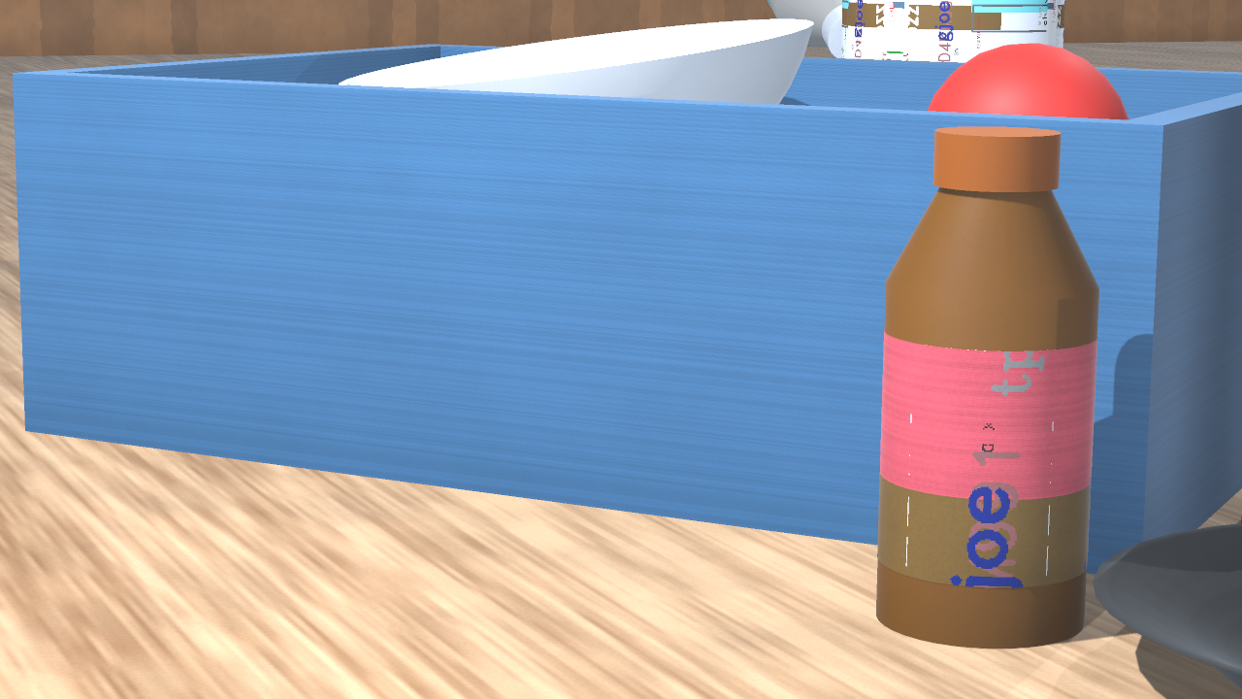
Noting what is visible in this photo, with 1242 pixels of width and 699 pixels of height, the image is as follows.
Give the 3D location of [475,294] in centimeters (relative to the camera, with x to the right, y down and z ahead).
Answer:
(-4.3, -1.6, 69.7)

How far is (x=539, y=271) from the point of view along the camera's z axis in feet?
2.25

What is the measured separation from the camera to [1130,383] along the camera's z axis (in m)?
0.61

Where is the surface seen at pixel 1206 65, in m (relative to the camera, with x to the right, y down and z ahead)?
(0.794, -0.385, 3.166)

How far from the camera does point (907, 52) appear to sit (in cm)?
90.0

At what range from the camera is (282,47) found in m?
3.25

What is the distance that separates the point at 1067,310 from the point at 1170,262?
8.1cm

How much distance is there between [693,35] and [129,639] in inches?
15.81

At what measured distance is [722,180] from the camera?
0.65 meters

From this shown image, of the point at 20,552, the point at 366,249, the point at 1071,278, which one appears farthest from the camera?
the point at 366,249

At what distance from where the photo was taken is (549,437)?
27.28 inches

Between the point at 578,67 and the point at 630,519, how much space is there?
10.61 inches

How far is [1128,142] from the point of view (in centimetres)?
60.0

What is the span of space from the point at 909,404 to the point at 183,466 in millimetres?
276

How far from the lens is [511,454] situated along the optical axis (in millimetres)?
700

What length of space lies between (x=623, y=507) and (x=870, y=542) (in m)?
0.08

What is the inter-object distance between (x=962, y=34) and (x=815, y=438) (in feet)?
0.95

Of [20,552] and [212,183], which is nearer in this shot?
[20,552]

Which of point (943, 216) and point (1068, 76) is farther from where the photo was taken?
point (1068, 76)

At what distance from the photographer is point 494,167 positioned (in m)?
0.69

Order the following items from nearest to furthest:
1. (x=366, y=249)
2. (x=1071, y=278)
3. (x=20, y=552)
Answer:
1. (x=1071, y=278)
2. (x=20, y=552)
3. (x=366, y=249)

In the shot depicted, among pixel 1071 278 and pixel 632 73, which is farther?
pixel 632 73

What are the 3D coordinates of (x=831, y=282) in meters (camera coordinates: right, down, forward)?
(0.058, -0.019, 0.644)
